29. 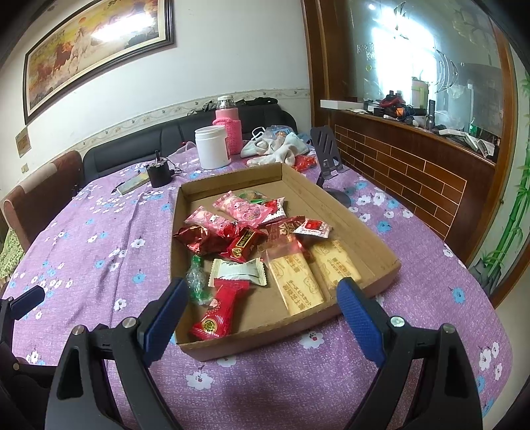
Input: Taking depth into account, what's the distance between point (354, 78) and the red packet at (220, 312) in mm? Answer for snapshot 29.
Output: 1650 mm
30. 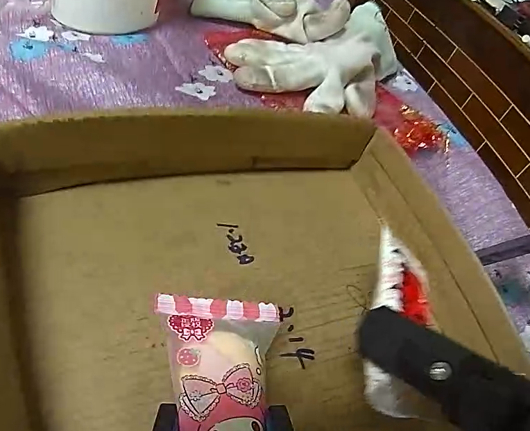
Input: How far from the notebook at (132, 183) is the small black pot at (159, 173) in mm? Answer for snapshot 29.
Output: 137 mm
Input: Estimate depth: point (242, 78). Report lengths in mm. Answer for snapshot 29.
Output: 1425 mm
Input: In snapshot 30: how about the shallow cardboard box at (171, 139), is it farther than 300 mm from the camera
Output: no
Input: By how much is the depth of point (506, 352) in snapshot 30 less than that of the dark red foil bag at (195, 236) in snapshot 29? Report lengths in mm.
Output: 61 mm
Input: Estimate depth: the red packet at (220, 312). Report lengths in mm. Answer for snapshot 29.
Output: 159 mm
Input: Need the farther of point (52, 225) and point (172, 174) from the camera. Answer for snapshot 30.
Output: point (172, 174)
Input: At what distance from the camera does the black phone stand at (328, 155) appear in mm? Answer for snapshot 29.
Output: 295 mm
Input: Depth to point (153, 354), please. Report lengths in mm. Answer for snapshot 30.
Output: 143 mm
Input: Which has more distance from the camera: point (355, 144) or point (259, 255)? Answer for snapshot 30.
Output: point (355, 144)
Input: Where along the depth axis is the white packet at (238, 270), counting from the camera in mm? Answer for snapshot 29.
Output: 197 mm
